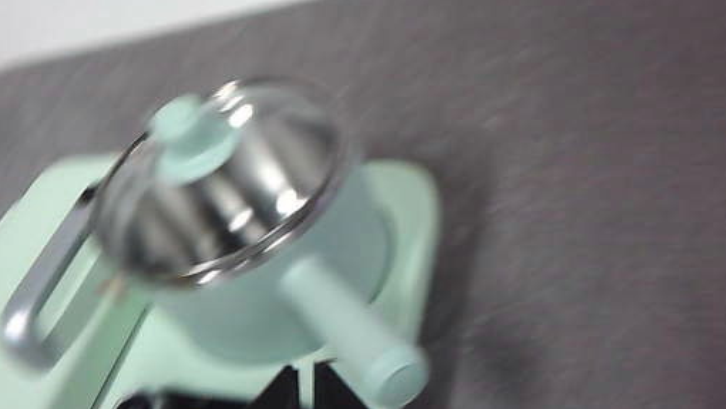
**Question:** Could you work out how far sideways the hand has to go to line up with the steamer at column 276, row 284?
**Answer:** left by 1.4 centimeters

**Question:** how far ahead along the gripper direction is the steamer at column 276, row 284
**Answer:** 18.2 centimeters

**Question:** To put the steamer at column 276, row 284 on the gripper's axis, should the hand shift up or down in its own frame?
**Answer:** down

